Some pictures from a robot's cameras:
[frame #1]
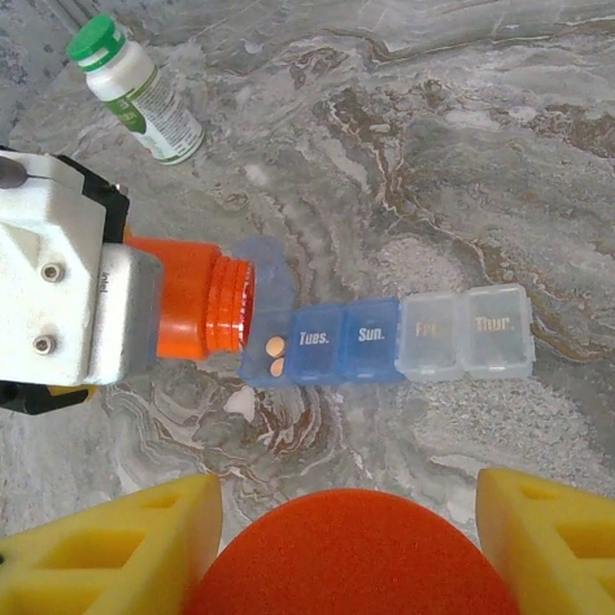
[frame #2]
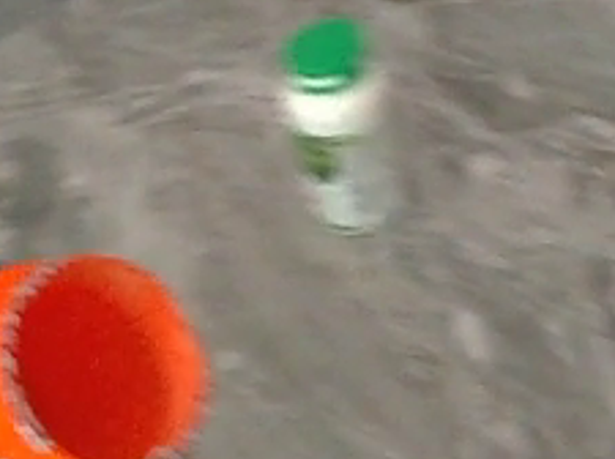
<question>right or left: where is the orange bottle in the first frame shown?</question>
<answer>Left.</answer>
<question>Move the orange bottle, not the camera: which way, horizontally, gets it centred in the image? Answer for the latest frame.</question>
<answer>Right.</answer>
